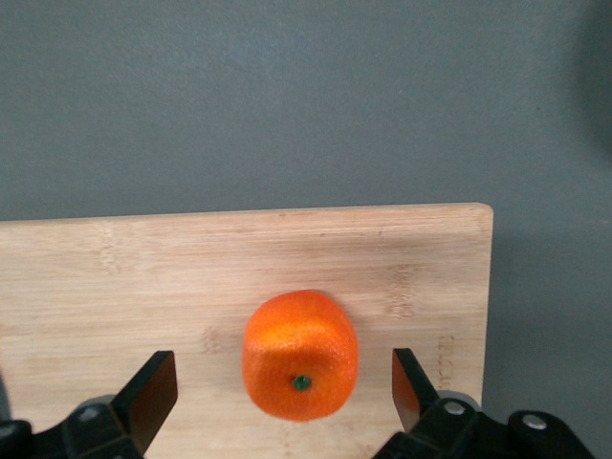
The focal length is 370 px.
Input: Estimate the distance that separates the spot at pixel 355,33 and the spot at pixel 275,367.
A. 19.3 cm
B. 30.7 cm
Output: A.
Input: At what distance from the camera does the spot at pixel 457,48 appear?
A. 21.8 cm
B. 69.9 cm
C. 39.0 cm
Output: A.
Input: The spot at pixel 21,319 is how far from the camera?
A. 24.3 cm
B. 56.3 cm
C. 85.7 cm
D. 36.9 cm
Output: A.
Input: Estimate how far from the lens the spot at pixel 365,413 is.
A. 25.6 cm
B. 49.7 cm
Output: A.
